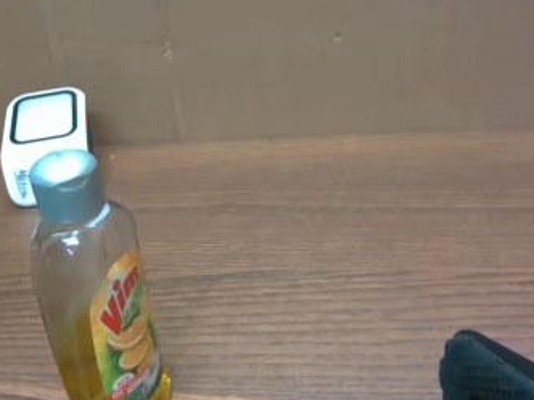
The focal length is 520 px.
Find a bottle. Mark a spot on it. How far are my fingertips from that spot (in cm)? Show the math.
Where the fingertips would meet: pixel (192, 354), depth: about 9.5 cm
Bottle: pixel (86, 253), depth: about 24.0 cm
Ahead = object depth - fingertip depth = 24.0 - 9.5 = 14.5 cm
Right of the fingertips: about -4.9 cm
Down from the fingertips: about 0.7 cm
Total distance = sqrt(ahead^2 + right^2 + down^2) = sqrt(14.5^2 + (-4.9)^2 + 0.7^2) = 15.3 cm
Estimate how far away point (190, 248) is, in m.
0.45
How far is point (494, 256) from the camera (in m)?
0.38
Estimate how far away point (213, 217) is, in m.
0.48
